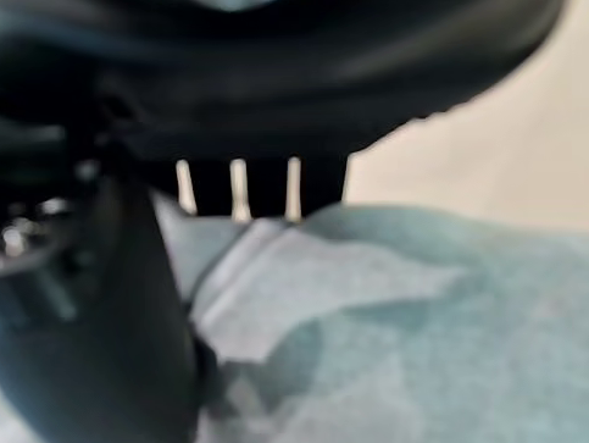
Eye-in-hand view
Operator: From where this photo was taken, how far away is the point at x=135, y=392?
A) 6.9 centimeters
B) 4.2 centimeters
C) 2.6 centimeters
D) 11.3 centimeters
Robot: A
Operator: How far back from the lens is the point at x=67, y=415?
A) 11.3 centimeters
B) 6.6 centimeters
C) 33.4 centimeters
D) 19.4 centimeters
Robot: B
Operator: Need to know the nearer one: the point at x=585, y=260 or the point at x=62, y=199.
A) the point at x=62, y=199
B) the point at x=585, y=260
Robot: A
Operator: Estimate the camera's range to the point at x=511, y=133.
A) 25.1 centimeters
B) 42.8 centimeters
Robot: B
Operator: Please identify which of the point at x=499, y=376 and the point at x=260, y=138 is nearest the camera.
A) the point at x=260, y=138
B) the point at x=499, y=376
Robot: A
